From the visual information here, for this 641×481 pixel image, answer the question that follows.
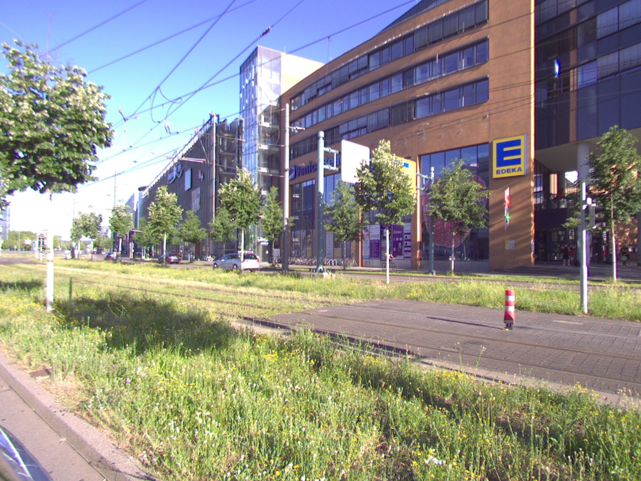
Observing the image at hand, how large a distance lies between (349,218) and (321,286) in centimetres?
1747

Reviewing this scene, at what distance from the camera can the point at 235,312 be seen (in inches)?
450

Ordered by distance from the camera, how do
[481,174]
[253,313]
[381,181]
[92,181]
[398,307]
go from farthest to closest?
1. [481,174]
2. [381,181]
3. [398,307]
4. [253,313]
5. [92,181]

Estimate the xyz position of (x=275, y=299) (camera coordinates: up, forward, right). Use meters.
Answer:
(-2.00, 14.54, -1.53)

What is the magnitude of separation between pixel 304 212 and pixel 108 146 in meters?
43.9

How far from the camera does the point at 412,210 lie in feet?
58.7

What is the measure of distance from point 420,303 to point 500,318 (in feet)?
11.1

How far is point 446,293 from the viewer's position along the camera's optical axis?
47.4 ft

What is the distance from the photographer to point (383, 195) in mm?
17291

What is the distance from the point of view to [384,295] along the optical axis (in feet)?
48.3

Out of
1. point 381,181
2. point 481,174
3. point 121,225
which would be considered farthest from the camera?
point 121,225

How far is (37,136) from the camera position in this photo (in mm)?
8158

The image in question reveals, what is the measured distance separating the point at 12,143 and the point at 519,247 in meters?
31.3

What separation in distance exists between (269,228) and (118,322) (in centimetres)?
3348

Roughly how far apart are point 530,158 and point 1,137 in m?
31.9

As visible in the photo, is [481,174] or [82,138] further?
[481,174]

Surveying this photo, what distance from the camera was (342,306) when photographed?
1260 cm

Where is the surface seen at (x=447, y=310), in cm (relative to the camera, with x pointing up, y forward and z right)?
(-193, 1167, 363)

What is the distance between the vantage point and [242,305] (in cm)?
1271

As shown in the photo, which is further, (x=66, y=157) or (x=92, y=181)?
(x=92, y=181)

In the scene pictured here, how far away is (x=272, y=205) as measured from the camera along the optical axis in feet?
139

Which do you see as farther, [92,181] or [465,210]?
[465,210]

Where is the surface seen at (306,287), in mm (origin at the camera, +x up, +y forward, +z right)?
(-1947, 17590, -571)
